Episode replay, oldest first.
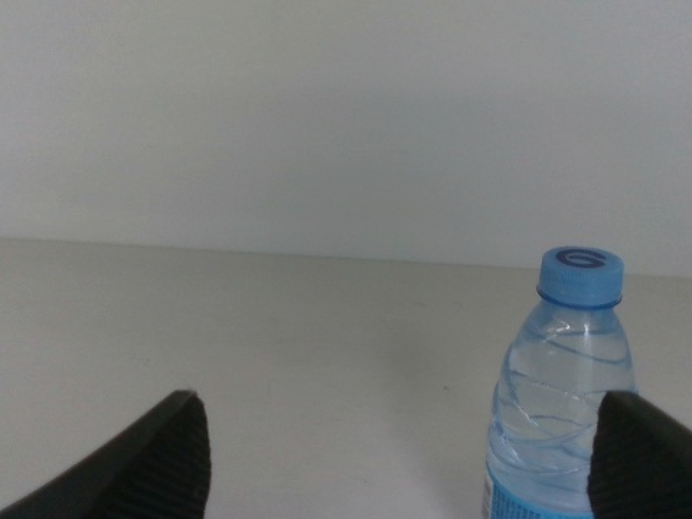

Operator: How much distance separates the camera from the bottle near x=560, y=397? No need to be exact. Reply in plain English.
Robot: The depth is 25 cm.
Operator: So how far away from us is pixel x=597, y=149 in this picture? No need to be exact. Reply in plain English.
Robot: I'd estimate 58 cm.
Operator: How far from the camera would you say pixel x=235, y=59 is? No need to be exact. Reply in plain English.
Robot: 60 cm from the camera.
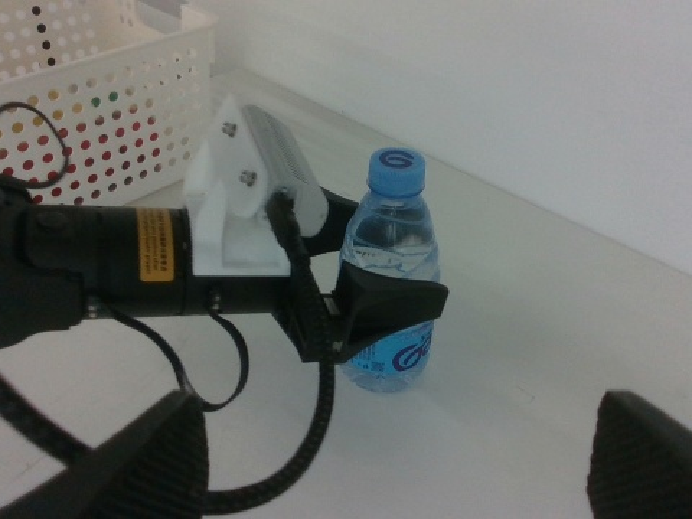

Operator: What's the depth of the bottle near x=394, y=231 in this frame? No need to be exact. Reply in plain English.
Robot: The camera is 35 cm from the bottle near x=394, y=231.
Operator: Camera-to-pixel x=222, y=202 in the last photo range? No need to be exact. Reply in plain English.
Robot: It's 30 cm away.
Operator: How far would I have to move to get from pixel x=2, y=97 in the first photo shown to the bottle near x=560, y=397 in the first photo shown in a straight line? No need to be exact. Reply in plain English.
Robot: 63 cm or so.
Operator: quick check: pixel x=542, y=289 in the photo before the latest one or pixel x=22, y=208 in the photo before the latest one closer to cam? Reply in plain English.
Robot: Closer: pixel x=542, y=289 in the photo before the latest one
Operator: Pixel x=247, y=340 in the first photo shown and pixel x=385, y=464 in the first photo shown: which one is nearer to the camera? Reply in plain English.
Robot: Looks like pixel x=385, y=464 in the first photo shown.
